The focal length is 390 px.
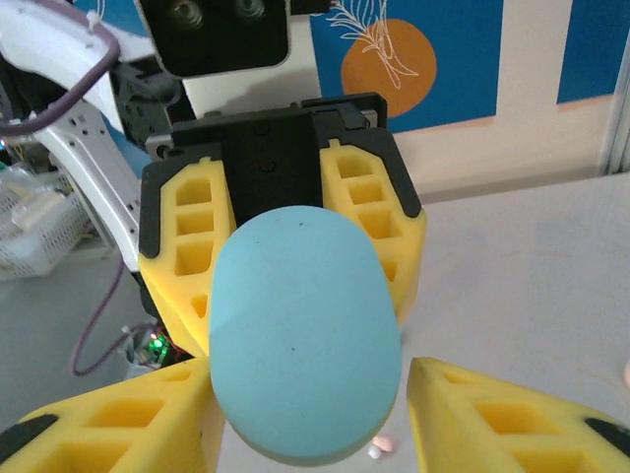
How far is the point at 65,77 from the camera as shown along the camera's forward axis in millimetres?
309

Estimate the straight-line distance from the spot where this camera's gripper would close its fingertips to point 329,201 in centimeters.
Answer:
5.3

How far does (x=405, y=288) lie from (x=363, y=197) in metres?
0.033

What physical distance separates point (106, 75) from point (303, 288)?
0.262 meters

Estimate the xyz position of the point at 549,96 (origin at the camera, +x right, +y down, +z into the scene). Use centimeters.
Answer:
(42.5, -25.2, 68.7)

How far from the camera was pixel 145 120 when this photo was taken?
0.256 m

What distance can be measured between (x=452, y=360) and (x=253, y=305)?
0.424 metres

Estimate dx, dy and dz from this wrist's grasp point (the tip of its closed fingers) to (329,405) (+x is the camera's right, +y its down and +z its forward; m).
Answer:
(0.002, -0.003, -0.024)

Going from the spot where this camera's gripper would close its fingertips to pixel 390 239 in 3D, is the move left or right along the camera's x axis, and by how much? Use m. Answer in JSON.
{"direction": "right", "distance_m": 0.020}

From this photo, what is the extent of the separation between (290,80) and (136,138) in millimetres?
173

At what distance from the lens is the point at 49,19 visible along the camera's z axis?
0.984 ft

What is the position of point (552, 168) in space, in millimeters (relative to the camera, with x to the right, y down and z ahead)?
(478, -137, 765)

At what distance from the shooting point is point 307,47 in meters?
0.147

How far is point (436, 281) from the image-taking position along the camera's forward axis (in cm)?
55.7

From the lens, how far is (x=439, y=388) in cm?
7.3

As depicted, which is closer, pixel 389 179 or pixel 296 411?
pixel 296 411

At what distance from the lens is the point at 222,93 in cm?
15.1

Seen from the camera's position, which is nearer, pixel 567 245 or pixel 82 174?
pixel 82 174

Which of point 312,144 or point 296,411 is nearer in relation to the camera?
point 296,411

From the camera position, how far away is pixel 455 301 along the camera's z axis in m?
0.520

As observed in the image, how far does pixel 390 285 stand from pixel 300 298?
1.20 inches

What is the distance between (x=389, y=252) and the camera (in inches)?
4.14

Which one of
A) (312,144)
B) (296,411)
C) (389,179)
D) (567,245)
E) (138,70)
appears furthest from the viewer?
(567,245)

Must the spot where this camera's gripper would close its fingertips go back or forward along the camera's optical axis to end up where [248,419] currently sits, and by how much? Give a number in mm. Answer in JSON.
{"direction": "back", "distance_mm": 25}

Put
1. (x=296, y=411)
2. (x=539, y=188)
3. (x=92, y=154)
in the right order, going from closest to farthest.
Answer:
(x=296, y=411) → (x=92, y=154) → (x=539, y=188)

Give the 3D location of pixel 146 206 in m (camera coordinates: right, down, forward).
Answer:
(-0.050, -0.009, 0.116)

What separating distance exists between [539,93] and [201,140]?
0.737 meters
